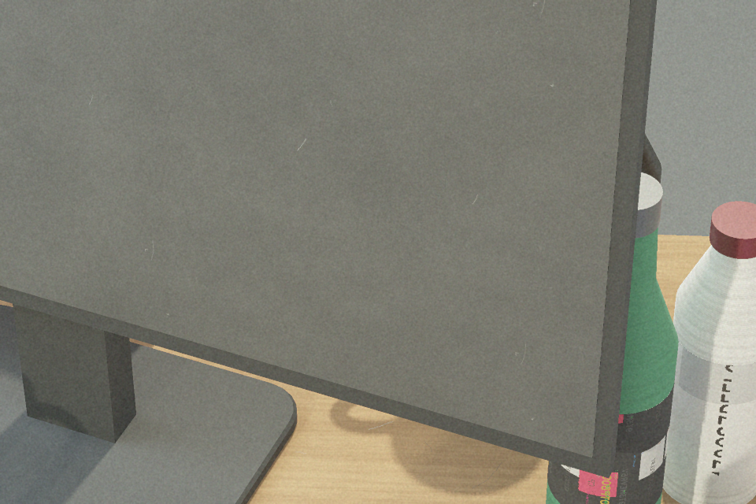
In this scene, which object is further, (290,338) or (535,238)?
(290,338)

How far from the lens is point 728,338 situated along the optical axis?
3.833 feet

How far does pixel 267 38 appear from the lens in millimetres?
1042

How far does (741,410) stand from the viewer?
47.26 inches

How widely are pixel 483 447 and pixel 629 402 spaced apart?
16.8cm

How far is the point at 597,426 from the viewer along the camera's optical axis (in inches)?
43.49

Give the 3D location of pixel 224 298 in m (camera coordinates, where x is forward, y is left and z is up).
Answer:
(1.154, 0.076, -0.023)

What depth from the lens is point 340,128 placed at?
1056 mm

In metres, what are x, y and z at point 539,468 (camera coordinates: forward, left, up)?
(1.272, -0.089, -0.119)

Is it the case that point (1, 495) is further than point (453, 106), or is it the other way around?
point (1, 495)

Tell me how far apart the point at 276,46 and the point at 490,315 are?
0.535 feet

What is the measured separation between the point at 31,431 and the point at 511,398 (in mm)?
305

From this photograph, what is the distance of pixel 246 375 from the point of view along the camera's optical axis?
1.330 meters

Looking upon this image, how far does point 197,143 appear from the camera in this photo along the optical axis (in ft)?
3.602

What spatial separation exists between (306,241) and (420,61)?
132mm

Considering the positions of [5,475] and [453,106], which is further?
[5,475]

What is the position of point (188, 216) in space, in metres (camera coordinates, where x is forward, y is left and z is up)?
(1.130, 0.092, 0.017)

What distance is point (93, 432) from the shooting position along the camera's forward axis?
127.5 cm

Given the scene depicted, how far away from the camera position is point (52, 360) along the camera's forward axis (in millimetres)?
1252

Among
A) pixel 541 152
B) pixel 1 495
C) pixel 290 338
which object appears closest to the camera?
pixel 541 152

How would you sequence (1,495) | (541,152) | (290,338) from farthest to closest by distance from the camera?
(1,495), (290,338), (541,152)

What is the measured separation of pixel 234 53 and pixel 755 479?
15.38 inches

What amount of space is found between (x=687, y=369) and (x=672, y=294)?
19.5 centimetres
